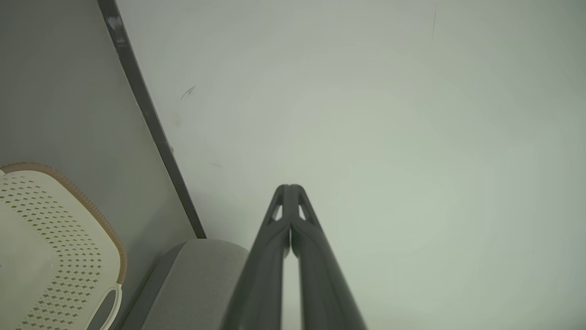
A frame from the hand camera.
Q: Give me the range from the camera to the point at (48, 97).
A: 35.8cm.
